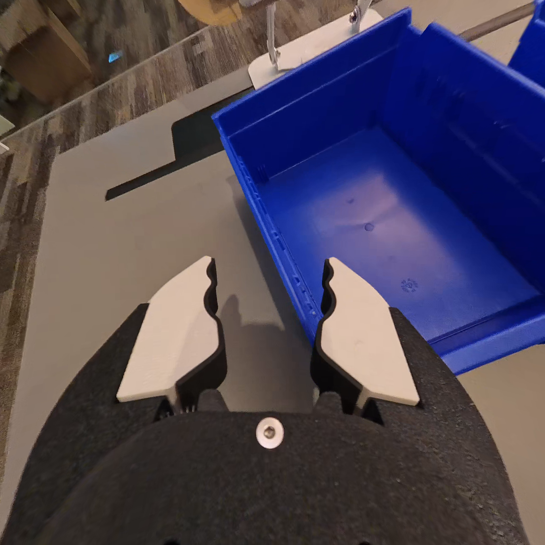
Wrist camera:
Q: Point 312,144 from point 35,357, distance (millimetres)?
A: 473 millimeters
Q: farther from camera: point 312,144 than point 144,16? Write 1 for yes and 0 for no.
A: 0
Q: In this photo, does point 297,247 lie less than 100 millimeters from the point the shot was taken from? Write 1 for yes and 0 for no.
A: 0
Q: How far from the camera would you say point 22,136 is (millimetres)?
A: 2188 millimeters
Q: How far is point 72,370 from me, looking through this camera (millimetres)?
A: 292 millimeters
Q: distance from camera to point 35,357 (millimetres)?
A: 313 millimeters
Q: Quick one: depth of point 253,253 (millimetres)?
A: 285 millimeters
